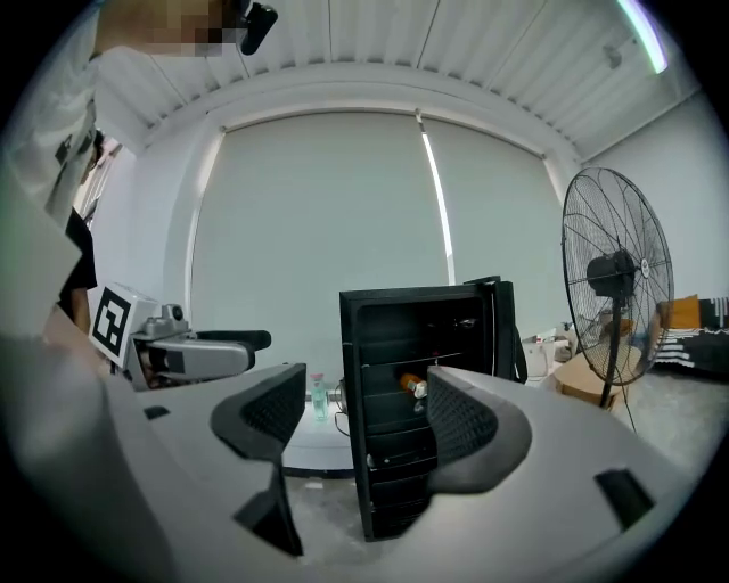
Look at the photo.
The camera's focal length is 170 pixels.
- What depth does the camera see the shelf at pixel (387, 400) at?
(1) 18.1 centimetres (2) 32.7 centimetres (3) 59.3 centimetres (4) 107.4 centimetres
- (3) 59.3 centimetres
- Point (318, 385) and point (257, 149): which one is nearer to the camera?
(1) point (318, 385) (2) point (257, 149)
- (1) point (318, 385)
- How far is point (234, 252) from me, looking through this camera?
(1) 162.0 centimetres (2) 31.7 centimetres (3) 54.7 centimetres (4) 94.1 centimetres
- (4) 94.1 centimetres
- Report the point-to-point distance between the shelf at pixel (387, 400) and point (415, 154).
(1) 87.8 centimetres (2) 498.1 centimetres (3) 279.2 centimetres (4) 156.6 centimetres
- (4) 156.6 centimetres
